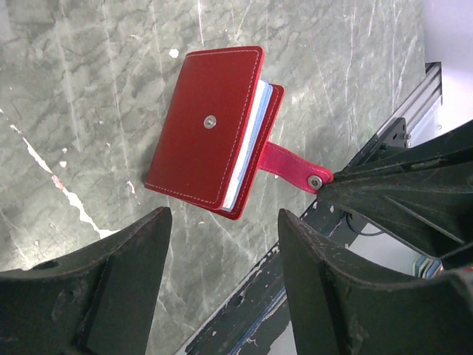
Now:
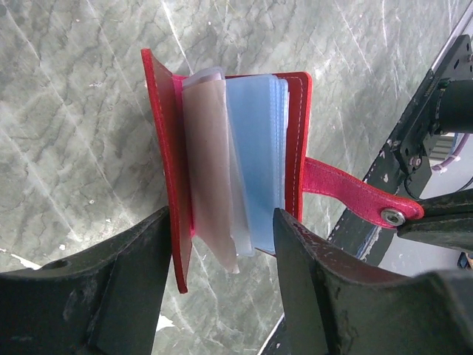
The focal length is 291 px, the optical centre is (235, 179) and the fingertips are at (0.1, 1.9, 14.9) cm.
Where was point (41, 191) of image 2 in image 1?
[66, 97]
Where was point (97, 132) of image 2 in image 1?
[124, 71]
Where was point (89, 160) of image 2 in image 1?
[111, 89]
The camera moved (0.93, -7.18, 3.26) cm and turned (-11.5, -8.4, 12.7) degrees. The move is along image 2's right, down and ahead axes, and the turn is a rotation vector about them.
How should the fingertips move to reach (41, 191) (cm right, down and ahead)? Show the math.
In image 1: (66, 97)
Lens distortion: small
Corrected for the turn = (66, 97) rotated by (11.5, 8.4, -12.7) degrees = (90, 74)
Parallax in y = 74 − 191 = -117 px
Pixels from centre = 74 − 179 = -105 px
Depth = (focal length × move down − pixels from centre × move ahead) ÷ parallax = (291 × (-7.18) − (-105) × 3.26) ÷ (-117) = (-2089.38 − (-342.3)) ÷ (-117) = -1747.08 ÷ (-117) = 14.9 cm
Right of the camera ≈ -10.1 cm
Down from the camera ≈ 0.6 cm
From the fingertips = (right, down, depth) − fingertips = (-10.1, 0.6, 14.9) − (0.1, 1.9, 14.9) = (-10.2, -1.3, 0.0) cm
Would closing now pinch that exact spot? no
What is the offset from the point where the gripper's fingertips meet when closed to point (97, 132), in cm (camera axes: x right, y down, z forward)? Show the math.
In image 1: (124, 71)
Lens distortion: small
Corrected for the turn = (124, 71) rotated by (11.5, 8.4, -12.7) degrees = (135, 31)
Parallax in y = 31 − 132 = -101 px
Pixels from centre = 31 − 179 = -148 px
Depth = (focal length × move down − pixels from centre × move ahead) ÷ parallax = (291 × (-7.18) − (-148) × 3.26) ÷ (-101) = (-2089.38 − (-482.48)) ÷ (-101) = -1606.9 ÷ (-101) = 15.9 cm
Right of the camera ≈ -7.7 cm
Down from the camera ≈ -2.6 cm
From the fingertips = (right, down, depth) − fingertips = (-7.7, -2.6, 15.9) − (0.1, 1.9, 14.9) = (-7.8, -4.5, 1.0) cm
Would closing now pinch that exact spot? no
